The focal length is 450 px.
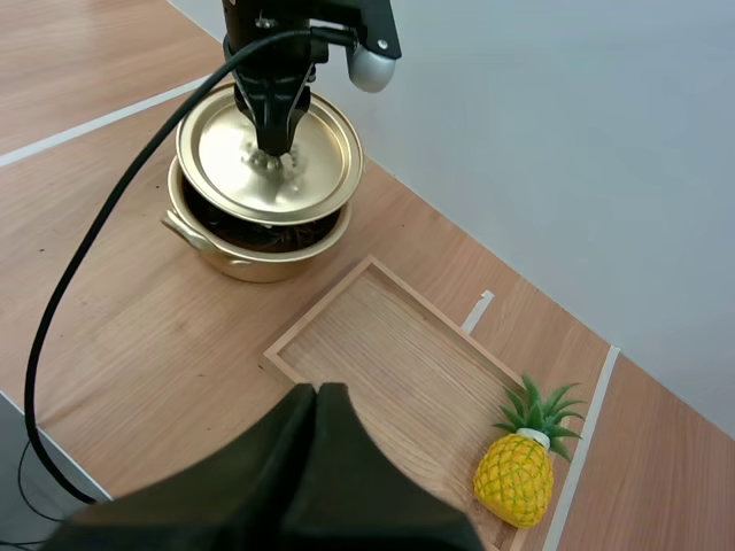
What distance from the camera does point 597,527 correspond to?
1.340 feet

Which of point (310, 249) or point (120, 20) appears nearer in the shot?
point (310, 249)

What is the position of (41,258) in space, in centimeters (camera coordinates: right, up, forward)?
(-28.3, 1.8, 37.9)

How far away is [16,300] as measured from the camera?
355 millimetres

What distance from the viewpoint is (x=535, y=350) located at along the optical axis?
501 mm

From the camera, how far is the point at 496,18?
1.329 feet

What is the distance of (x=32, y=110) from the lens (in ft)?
1.496

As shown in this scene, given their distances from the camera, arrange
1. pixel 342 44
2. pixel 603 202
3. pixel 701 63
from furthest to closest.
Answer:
1. pixel 603 202
2. pixel 701 63
3. pixel 342 44

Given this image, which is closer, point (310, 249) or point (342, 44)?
point (342, 44)

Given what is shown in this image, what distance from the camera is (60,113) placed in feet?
1.528

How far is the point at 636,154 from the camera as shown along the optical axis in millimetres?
405

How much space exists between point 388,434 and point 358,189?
0.297 metres

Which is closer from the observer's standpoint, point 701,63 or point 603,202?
point 701,63

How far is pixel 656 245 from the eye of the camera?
442 millimetres

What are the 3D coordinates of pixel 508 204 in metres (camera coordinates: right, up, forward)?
(0.159, 0.087, 0.512)

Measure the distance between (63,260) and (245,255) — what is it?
16.7cm

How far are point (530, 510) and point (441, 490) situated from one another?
72 millimetres

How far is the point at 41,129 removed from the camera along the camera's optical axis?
17.64 inches

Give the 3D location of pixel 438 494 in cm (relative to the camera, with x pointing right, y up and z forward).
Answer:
(5.7, -18.0, 37.2)

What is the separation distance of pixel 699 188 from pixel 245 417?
442mm

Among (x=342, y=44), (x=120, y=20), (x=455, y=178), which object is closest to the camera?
(x=342, y=44)

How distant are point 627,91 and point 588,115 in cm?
3.7

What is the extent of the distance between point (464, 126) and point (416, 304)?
8.00 inches
